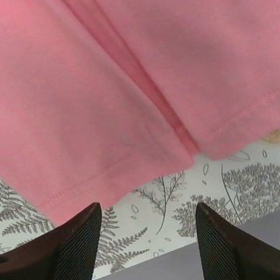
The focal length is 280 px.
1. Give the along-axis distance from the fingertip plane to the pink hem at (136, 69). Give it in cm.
4.7 cm.
